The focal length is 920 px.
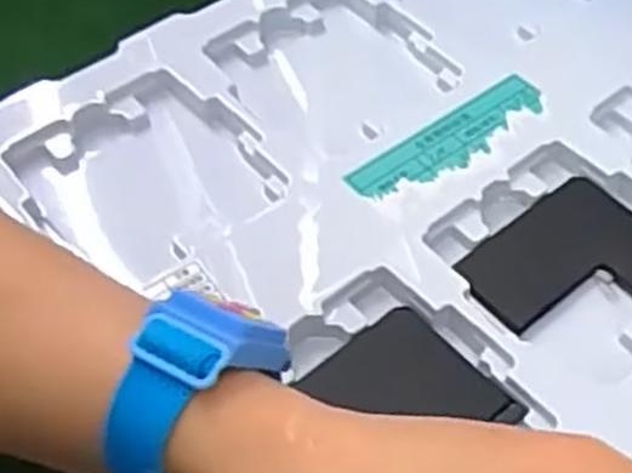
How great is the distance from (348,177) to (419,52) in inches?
3.60

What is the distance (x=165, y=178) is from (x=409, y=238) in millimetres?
112

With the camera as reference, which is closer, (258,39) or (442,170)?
(442,170)

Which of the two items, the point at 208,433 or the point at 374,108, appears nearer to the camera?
the point at 208,433

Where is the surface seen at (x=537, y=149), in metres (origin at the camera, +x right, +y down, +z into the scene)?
(0.093, -0.036, 0.387)

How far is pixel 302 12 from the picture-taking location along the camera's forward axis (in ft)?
1.453

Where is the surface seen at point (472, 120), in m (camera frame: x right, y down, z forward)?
(0.066, -0.049, 0.391)

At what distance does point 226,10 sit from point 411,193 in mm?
136

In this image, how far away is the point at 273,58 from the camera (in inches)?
16.94

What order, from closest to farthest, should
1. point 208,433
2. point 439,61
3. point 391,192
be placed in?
point 208,433, point 391,192, point 439,61

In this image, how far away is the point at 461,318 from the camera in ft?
1.101

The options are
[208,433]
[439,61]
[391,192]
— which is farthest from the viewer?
[439,61]

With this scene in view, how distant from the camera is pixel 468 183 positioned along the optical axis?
37.2cm

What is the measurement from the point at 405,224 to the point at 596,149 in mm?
94

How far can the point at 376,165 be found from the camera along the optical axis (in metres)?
0.378

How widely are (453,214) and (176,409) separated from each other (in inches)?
6.97

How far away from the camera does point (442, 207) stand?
36.5 centimetres

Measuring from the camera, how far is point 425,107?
401 millimetres

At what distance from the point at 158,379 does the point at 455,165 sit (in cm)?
19.4

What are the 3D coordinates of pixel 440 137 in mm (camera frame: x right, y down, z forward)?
(52, -41, 386)

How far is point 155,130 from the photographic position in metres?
0.404

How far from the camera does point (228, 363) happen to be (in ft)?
0.731

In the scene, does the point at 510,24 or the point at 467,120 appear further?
the point at 510,24
